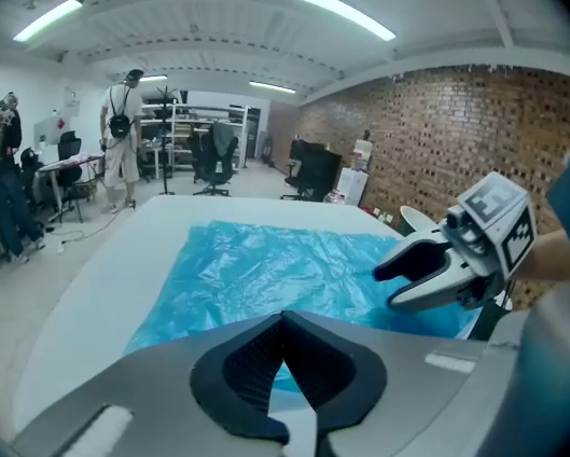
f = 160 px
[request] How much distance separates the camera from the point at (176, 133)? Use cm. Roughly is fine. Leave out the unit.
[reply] 333
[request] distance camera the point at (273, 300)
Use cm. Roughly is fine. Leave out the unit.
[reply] 20
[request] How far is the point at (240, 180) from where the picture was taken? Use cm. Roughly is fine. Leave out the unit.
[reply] 373
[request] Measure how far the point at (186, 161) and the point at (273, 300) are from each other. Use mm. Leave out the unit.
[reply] 5044
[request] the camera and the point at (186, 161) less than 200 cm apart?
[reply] No
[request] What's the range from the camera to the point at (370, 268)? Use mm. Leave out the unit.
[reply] 305
